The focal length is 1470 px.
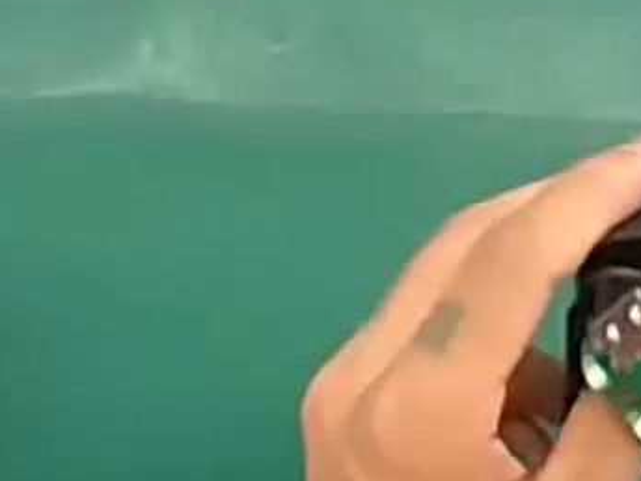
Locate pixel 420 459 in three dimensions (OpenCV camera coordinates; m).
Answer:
(0.020, 0.043, 0.288)

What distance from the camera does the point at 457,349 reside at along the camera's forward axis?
0.289 m

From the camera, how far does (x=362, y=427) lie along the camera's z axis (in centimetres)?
29.4

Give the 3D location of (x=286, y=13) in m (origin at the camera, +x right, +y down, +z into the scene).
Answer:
(-0.011, -0.070, 0.457)

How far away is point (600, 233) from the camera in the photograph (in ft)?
0.957

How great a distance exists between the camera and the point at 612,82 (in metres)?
0.454

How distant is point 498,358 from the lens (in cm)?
28.9

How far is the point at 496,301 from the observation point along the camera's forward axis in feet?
0.948

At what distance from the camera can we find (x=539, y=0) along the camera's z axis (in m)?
0.458

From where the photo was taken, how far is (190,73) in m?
0.452

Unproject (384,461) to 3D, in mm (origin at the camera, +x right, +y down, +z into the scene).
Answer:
(13, 44, 290)

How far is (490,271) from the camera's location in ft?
0.952
